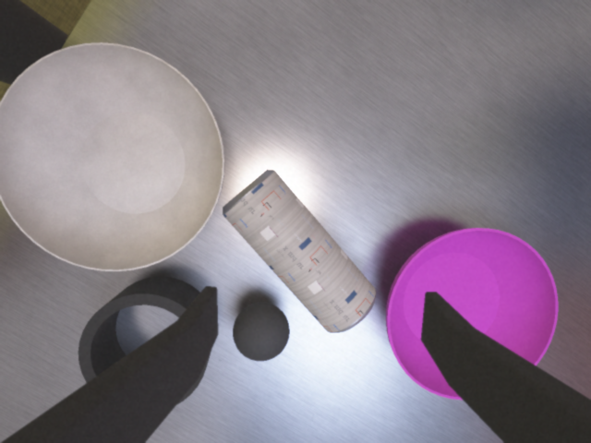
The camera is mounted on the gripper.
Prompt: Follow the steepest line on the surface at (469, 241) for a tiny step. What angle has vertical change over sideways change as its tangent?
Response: roughly 47 degrees

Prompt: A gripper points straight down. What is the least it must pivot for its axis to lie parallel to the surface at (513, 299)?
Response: roughly 47 degrees

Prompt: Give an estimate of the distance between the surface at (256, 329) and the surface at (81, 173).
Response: roughly 18.6 cm

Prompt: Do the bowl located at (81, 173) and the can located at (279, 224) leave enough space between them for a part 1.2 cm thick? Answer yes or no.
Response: no

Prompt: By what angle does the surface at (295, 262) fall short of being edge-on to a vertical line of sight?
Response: roughly 76 degrees

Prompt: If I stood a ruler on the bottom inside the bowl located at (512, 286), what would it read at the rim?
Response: roughly 3.6 cm

